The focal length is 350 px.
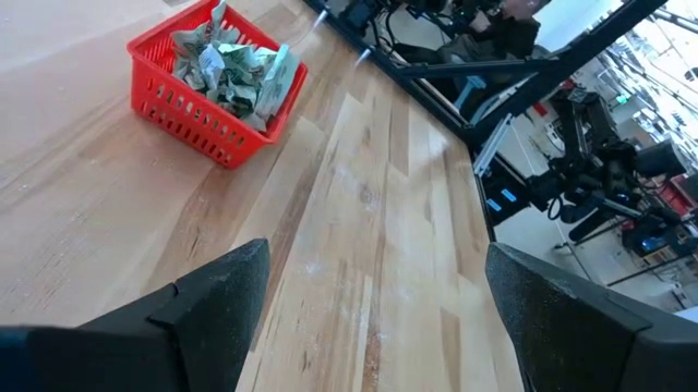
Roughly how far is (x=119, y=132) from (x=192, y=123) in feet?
0.165

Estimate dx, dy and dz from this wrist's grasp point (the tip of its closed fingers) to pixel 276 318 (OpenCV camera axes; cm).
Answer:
(-6.3, 6.5, 13.9)

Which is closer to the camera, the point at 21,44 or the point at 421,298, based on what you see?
the point at 21,44

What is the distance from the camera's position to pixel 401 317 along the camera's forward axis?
332 millimetres

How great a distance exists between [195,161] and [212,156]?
0.013m

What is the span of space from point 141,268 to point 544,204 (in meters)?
0.937

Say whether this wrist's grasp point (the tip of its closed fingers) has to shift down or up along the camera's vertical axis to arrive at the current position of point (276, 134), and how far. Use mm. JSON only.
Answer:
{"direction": "up", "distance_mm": 69}

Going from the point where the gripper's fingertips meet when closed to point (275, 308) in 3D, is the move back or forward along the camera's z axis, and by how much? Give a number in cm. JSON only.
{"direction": "forward", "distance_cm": 14.3}

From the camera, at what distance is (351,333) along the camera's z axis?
0.284 meters

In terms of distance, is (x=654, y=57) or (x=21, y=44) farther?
(x=654, y=57)

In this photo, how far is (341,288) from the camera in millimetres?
305

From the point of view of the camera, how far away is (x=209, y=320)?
71 millimetres

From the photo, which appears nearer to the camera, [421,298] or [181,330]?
[181,330]

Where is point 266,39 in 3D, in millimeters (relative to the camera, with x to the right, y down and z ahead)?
(-85, -160, 352)

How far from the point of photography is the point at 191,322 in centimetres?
6.4

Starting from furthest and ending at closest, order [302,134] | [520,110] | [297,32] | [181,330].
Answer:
[520,110] → [297,32] → [302,134] → [181,330]

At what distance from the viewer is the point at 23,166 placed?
0.656 feet

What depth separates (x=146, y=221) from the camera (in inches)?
8.98

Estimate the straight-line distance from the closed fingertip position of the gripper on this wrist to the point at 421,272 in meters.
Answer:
0.300

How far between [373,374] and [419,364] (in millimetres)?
58

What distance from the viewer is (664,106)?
2613mm

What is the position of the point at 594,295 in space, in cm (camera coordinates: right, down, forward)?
(5.0, 2.0, 7.2)

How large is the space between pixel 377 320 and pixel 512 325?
23.0 centimetres

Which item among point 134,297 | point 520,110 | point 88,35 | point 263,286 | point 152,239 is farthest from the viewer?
point 520,110

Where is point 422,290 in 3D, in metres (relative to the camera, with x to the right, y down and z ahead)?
(0.076, 0.097, 0.376)

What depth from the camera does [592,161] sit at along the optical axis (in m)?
0.839

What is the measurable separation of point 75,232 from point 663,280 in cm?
394.9
